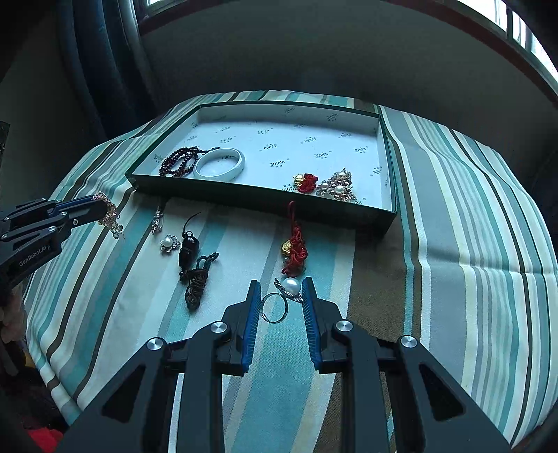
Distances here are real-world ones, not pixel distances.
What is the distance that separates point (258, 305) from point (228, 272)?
83mm

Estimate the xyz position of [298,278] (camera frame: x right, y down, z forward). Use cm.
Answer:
(1.3, 3.7, 17.6)

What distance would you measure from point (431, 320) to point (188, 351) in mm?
183

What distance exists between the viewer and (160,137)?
0.912 ft

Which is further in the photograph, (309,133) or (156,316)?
(309,133)

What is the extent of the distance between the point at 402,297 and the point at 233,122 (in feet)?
1.211

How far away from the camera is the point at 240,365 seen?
0.064 meters

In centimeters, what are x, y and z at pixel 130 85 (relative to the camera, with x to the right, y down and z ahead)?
(-62.6, -61.5, 55.1)

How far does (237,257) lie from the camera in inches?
7.51

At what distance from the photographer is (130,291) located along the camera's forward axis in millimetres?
173

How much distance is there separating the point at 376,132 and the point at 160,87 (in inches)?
37.95

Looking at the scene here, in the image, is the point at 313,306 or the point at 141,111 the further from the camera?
the point at 141,111

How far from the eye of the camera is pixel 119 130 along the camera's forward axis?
24.87 inches

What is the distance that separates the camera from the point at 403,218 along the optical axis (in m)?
0.202

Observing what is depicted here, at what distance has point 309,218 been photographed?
0.668 feet

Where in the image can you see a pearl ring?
(284, 296)

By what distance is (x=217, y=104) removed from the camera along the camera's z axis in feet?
1.094

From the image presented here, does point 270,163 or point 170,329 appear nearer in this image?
point 170,329
